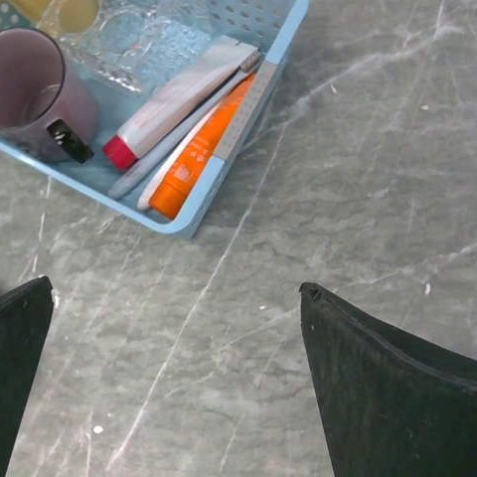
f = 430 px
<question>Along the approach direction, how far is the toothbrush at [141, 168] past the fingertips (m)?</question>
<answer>Roughly 0.213m.</answer>
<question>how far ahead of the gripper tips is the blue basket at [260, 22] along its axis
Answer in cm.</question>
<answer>Roughly 29.2cm.</answer>
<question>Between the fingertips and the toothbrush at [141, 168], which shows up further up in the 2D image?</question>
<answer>The toothbrush at [141, 168].</answer>
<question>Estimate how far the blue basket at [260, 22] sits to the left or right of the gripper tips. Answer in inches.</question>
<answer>Right 2.6in.</answer>
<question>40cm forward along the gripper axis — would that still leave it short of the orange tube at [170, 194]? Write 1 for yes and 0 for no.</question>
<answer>0</answer>
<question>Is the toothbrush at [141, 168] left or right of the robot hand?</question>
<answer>Left.</answer>
